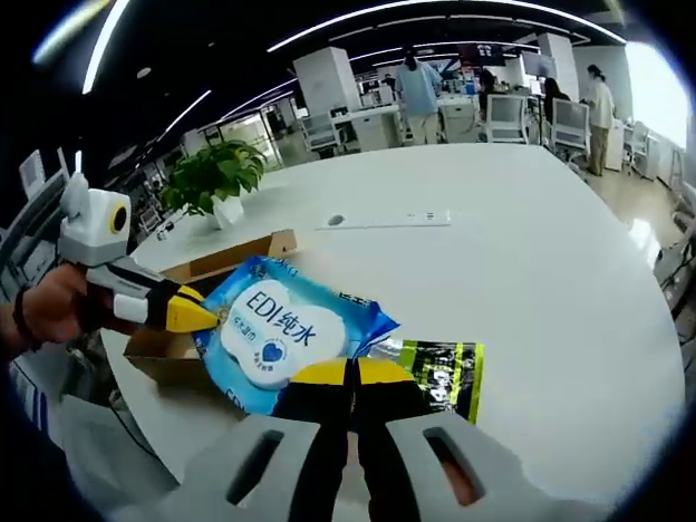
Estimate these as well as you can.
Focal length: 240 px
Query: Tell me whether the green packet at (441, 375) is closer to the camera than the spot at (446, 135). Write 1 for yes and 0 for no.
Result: 1
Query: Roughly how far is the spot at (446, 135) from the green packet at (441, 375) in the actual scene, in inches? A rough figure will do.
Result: roughly 114 in
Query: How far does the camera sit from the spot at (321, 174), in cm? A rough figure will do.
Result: 86 cm from the camera.
